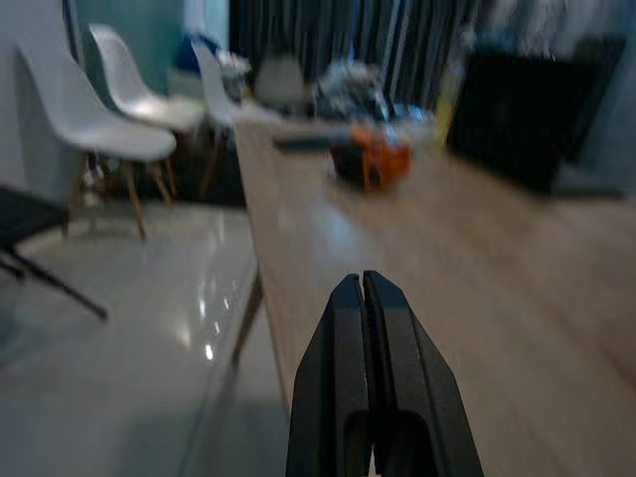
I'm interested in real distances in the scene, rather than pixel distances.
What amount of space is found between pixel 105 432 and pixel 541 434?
89.4cm

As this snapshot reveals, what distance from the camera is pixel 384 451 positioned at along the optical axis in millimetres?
71

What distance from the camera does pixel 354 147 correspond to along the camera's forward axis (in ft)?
1.652

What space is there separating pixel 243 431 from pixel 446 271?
2.338 ft

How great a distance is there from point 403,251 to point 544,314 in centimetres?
12.8

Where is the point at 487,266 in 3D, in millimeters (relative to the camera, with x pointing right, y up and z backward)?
(157, -31, -384)

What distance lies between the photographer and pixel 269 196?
1.591 ft

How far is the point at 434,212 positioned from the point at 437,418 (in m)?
0.447

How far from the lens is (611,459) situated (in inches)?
8.50

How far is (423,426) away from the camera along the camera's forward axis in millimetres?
65

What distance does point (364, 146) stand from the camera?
497mm

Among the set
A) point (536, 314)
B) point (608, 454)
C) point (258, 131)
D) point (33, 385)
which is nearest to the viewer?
point (608, 454)

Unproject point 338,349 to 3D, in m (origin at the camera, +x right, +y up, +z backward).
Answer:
(0.003, -0.021, -0.074)

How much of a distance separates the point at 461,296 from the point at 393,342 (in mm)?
282

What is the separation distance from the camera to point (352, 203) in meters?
0.488

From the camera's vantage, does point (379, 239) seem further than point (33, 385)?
No

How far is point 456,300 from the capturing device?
33.1 cm

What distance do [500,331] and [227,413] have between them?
2.567 ft

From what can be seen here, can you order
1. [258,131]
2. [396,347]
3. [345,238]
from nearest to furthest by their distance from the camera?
[396,347], [345,238], [258,131]

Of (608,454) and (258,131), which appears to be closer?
(608,454)

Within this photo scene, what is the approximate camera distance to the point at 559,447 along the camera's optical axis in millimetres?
218

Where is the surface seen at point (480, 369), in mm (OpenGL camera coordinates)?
(104, -87, -265)
